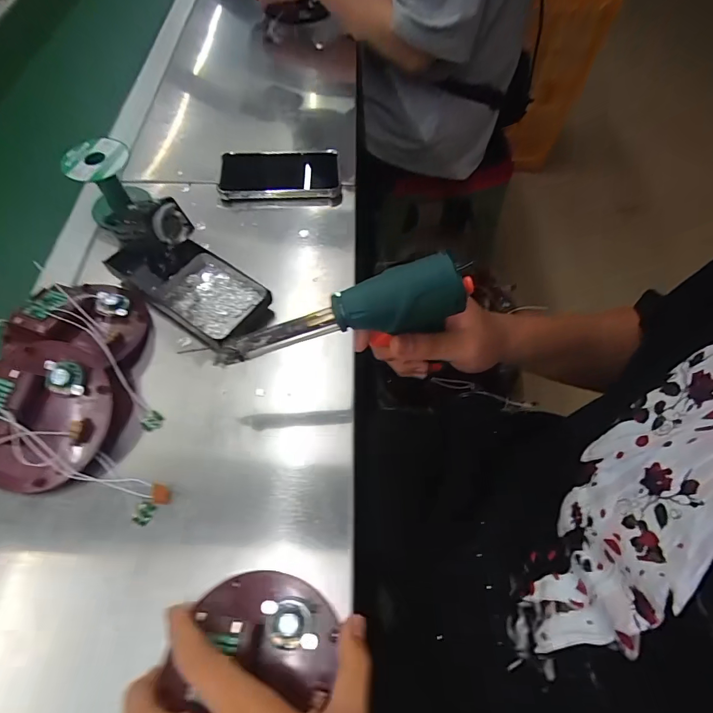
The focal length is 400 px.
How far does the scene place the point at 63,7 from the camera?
1.01m

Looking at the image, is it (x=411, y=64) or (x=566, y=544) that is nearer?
(x=566, y=544)

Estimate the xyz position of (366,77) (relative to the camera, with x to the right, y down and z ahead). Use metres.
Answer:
(0.015, -0.494, 0.715)

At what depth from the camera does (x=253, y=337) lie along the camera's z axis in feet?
0.92

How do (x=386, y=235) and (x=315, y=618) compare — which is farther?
(x=386, y=235)

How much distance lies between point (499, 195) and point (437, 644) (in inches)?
46.71

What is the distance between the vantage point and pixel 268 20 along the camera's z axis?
2.414ft

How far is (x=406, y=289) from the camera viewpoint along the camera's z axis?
271mm

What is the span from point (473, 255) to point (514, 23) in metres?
0.71

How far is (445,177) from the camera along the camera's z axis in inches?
36.42

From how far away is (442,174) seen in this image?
3.000ft

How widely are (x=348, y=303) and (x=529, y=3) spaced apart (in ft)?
2.56

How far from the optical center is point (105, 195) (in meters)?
0.44

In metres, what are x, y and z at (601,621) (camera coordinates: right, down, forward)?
(0.138, 0.151, 0.235)

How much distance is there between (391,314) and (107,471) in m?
0.27

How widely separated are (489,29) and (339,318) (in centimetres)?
66.0

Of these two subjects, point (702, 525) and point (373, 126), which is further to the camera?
point (373, 126)

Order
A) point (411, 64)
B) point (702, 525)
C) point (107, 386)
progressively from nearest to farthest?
1. point (702, 525)
2. point (107, 386)
3. point (411, 64)

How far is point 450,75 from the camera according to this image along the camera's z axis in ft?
2.25

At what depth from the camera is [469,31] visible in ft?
2.02

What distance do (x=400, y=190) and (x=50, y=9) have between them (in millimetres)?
1041

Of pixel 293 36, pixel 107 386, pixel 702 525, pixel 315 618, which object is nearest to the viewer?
pixel 702 525

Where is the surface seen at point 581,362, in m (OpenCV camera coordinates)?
(0.213, 0.005, 0.394)
